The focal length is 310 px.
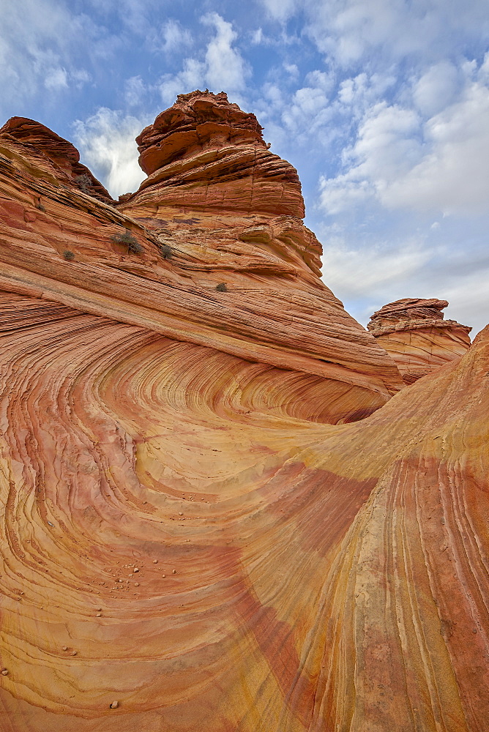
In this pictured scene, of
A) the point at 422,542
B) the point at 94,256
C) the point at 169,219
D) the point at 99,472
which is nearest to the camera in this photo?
the point at 422,542

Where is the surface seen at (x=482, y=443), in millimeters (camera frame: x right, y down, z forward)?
(2813, 923, 3680)

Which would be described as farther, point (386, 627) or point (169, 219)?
point (169, 219)

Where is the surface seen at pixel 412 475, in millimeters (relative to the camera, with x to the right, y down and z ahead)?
(2127, 1385, 3934)

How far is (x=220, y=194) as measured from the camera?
67.2 ft

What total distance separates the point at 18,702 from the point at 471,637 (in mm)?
3385

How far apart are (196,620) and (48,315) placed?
8705 mm

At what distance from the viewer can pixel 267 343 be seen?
39.9 feet

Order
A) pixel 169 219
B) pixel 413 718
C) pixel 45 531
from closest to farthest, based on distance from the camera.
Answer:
pixel 413 718, pixel 45 531, pixel 169 219

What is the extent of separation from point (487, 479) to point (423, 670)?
1.94 m

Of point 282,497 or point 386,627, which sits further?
point 282,497

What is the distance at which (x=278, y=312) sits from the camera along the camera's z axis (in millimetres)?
13305

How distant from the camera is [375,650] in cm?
235

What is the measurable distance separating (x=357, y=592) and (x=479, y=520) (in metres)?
1.34

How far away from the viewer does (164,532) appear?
424 cm

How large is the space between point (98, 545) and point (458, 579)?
12.9 ft

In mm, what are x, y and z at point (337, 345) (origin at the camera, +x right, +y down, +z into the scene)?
(4006, -864, 13336)

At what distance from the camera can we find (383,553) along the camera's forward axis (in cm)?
307

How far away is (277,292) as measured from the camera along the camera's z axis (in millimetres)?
14477

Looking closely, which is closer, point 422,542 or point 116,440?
point 422,542

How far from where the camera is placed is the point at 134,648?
2.82m

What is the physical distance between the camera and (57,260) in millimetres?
10031

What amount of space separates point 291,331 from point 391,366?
4937 mm
